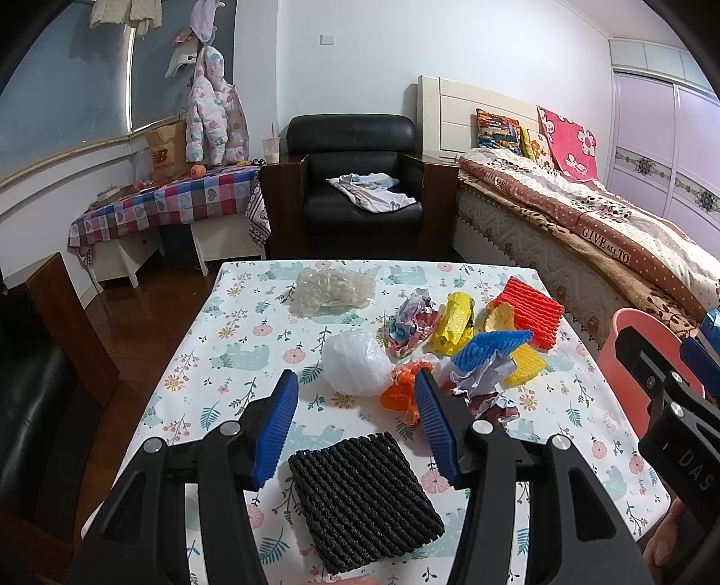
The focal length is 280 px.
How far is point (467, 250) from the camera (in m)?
1.245
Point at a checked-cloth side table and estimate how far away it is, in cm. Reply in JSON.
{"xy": [171, 202], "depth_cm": 104.6}
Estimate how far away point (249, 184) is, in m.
1.095
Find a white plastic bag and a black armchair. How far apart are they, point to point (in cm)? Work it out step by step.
White plastic bag: pixel (356, 360), depth ≈ 21.8 cm
Black armchair: pixel (360, 219), depth ≈ 117.7 cm
Difference in the image plane ≈ 42.1 cm
Depth difference = 117.7 − 21.8 = 95.9 cm
Distance = √(difference in the image plane² + depth difference²) = √(42.1² + 95.9²) = 104.7 cm
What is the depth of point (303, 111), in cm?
145.8
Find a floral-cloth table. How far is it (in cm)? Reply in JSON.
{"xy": [234, 360], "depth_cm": 27.2}
